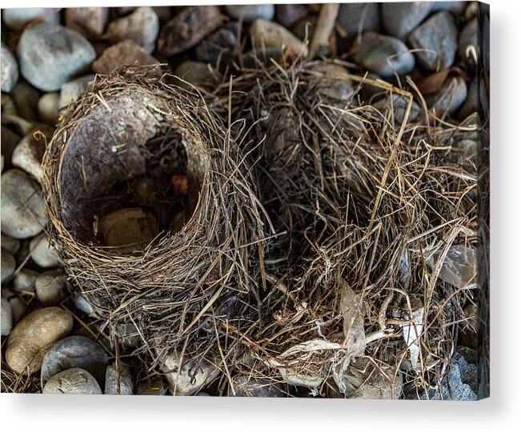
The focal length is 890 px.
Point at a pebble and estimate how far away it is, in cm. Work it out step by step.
Position in the image: (53, 55)
Edges: (18, 58), (95, 52)
Size in pixels = √((95 - 18)² + (58 - 52)²) = 77 px
Physical size ≈ 4.2 cm
Depth = focal length · physical size / size in pixels = 890 · 4.2 / 77 = 48.5 cm
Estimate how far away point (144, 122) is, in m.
0.474
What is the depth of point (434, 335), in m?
0.433
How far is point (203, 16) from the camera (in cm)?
49.2
